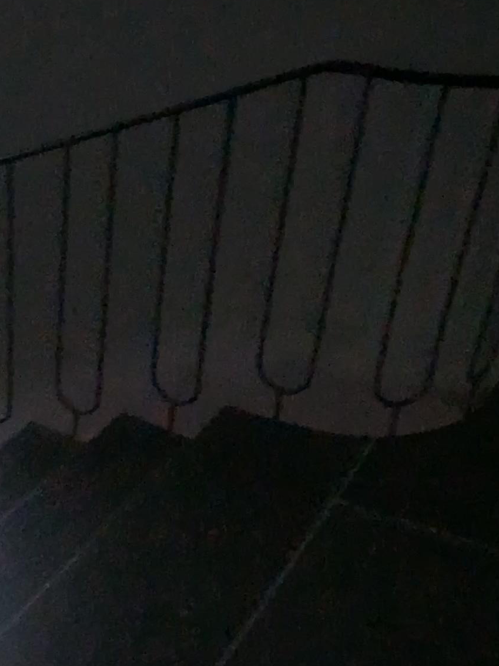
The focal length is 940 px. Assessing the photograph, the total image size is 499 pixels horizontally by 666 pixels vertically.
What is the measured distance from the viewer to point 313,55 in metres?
2.36

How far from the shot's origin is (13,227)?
9.66 feet

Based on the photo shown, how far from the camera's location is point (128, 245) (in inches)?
109

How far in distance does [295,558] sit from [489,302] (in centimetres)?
98

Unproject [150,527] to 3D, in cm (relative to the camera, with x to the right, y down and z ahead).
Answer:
(-21, 40, 197)

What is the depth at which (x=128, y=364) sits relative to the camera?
298 centimetres

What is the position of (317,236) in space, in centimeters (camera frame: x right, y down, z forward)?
(18, -26, 252)

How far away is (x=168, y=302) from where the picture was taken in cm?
287

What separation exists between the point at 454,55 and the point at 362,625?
133 centimetres

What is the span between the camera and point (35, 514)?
2235 mm

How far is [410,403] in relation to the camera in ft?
9.09

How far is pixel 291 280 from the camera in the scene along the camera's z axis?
103 inches

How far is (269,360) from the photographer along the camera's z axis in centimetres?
276

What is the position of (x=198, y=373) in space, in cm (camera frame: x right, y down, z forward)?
(-14, 11, 259)

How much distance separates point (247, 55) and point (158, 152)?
0.38 metres
